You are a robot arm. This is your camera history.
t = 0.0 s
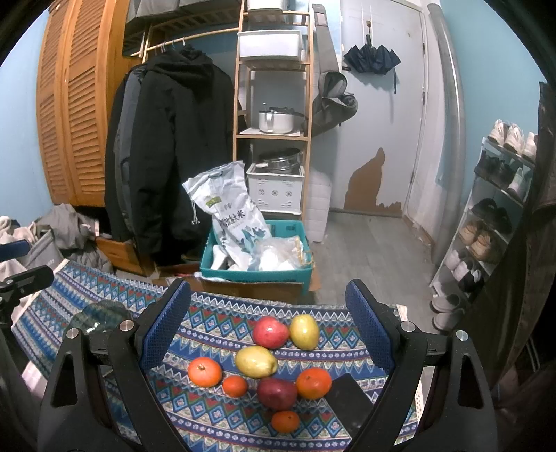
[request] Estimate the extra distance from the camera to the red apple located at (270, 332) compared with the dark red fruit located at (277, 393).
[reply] 0.103 m.
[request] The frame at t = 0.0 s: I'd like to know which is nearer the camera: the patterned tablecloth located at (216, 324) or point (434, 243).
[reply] The patterned tablecloth located at (216, 324).
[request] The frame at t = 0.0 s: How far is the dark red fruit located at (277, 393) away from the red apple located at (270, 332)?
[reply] 0.126 m.
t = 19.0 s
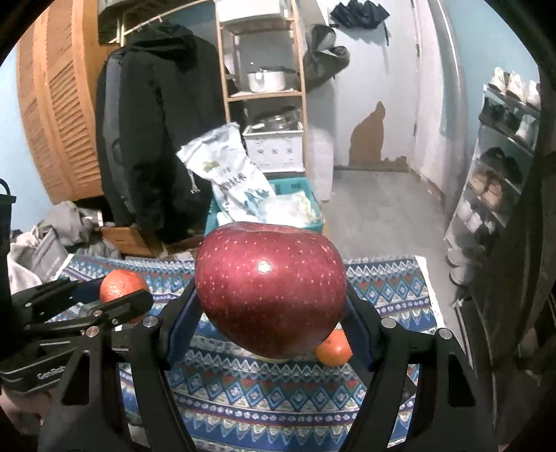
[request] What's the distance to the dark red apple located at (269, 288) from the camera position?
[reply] 0.069 m.
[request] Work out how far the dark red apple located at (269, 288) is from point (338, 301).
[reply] 0.031 m.
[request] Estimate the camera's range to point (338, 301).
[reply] 0.079 m.
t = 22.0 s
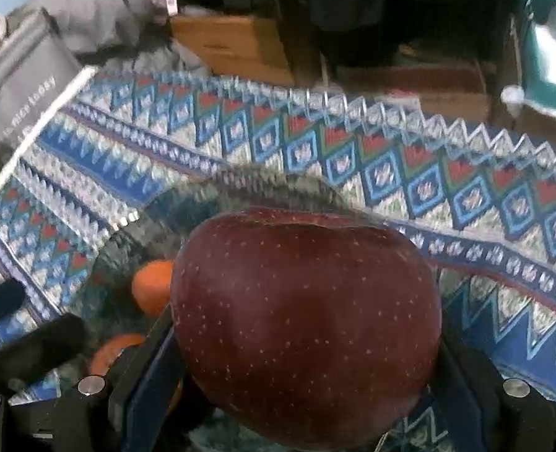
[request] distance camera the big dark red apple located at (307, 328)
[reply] 0.074 m.
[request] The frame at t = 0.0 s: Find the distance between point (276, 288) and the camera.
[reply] 0.663 m.
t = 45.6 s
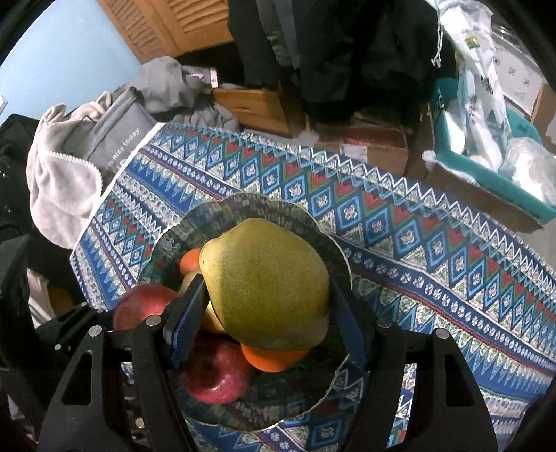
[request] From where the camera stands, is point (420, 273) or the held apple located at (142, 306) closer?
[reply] The held apple located at (142, 306).
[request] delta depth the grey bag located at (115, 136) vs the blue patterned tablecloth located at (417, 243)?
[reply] 0.220 m.
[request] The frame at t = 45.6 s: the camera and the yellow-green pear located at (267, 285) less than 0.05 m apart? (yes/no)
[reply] No.
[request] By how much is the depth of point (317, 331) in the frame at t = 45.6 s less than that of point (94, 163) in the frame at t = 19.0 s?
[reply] 0.583 m.
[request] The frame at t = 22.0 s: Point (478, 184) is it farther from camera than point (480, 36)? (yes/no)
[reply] No.
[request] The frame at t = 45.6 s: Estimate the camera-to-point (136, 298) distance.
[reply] 0.133 m.
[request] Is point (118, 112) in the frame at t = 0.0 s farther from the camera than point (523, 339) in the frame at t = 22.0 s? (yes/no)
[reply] Yes.
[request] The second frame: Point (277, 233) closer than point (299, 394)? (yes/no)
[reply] Yes.
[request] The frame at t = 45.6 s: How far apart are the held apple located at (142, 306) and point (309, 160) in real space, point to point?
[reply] 0.240 m.
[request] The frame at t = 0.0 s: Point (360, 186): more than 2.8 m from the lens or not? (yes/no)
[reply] No.
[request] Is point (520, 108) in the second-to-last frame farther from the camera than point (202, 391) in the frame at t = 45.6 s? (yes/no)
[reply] Yes.
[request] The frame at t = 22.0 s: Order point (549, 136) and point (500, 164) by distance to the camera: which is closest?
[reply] Point (500, 164).
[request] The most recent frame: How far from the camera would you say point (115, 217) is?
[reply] 0.351 m.
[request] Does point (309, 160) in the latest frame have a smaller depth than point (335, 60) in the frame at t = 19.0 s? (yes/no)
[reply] Yes.
